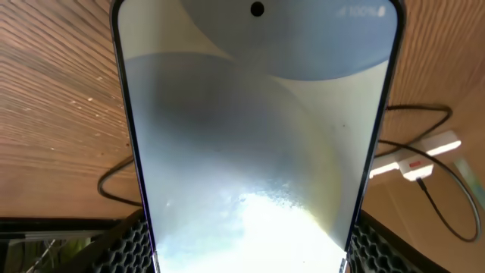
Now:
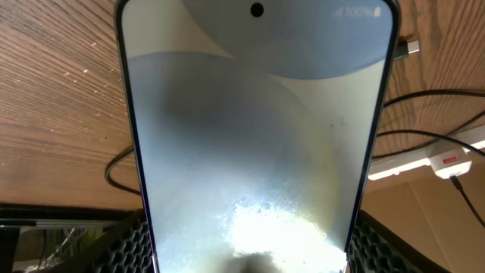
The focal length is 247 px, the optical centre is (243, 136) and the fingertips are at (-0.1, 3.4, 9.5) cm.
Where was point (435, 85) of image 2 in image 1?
[396, 101]
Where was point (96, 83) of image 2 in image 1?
[98, 108]
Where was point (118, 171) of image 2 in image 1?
[111, 182]
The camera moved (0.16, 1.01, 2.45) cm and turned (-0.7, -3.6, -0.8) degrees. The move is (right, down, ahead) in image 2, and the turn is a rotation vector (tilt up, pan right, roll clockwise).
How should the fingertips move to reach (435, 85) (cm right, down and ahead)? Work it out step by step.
Match in image 1: (396, 101)
Lens distortion: small
Without the rotation = (396, 101) rotated by (0.7, 3.6, 0.8) degrees = (419, 99)
Disparity in x = 419 - 435 = -16 px
Pixels from centre = 419 - 243 = 176 px
Depth = (focal length * move right - pixels from centre * move ahead) / disparity = (247 * 0.16 - 176 * 2.45) / (-16) = (39.52 - 431.2) / (-16) = -391.68 / (-16) = 24.5 cm
Right of the camera ≈ 19.3 cm
Down from the camera ≈ -5.2 cm
From the fingertips = (right, down, depth) - fingertips = (19.3, -5.2, 24.5) - (-0.1, 3.4, 9.5) = (19.4, -8.6, 15.0) cm
Would closing now pinch that exact spot? no
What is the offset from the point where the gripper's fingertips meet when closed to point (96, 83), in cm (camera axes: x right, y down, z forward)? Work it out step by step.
Match in image 1: (98, 108)
Lens distortion: small
Without the rotation = (98, 108) rotated by (0.7, 3.6, 0.8) degrees = (118, 104)
Disparity in x = 118 - 96 = 22 px
Pixels from centre = 118 - 243 = -125 px
Depth = (focal length * move right - pixels from centre * move ahead) / disparity = (247 * 0.16 - (-125) * 2.45) / 22 = (39.52 - (-306.25)) / 22 = 345.77 / 22 = 15.7 cm
Right of the camera = (x - centre x) * depth / focal length = (96 - 243) * 15.7 / 247 = -9.3 cm
Down from the camera = (y - centre y) * depth / focal length = (83 - 136) * 15.7 / 247 = -3.4 cm
From the fingertips = (right, down, depth) - fingertips = (-9.3, -3.4, 15.7) - (-0.1, 3.4, 9.5) = (-9.2, -6.8, 6.2) cm
Would closing now pinch that exact spot? no
